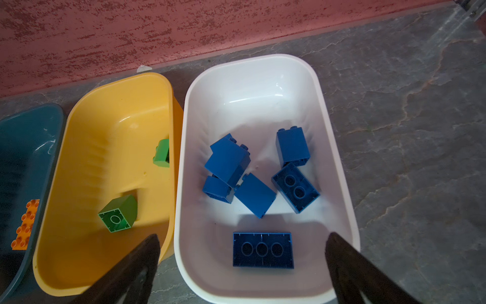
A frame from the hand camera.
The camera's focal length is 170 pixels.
The side of the image the green block at pixel [117, 214] must move toward to reach the white tub at pixel [254, 96] is the right.
Measured against the blue block at pixel [264, 250], the green block at pixel [117, 214] falls to the left in the image.
Pushing the yellow tub at pixel [129, 114] to the blue block at pixel [264, 250] moves it, in depth from the camera, closer
If the robot picked up the yellow tub at pixel [129, 114], it would carry it to the white tub at pixel [254, 96] by moving it to the right in the frame.
The way the green block at pixel [117, 214] must go, vertically in the frame, to land at the white tub at pixel [254, 96] is up.
The vertical direction in the image that takes the gripper away from the blue block at pixel [264, 250] is up.
The answer for where the green block at pixel [117, 214] is vertically in the image relative to the yellow tub at pixel [129, 114] is down.
